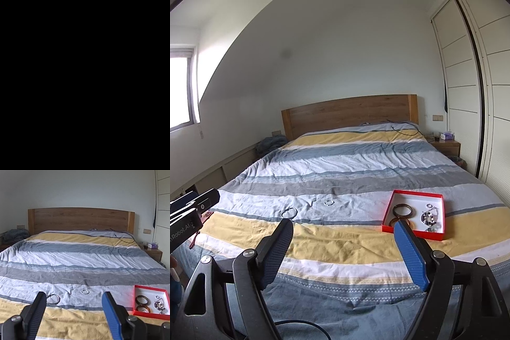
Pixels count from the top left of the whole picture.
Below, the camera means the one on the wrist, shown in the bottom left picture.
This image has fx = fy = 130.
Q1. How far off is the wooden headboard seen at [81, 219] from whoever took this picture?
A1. About 2.061 m.

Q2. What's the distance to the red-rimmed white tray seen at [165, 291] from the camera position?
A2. About 0.596 m.

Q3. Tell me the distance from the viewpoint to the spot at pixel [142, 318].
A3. About 0.457 m.

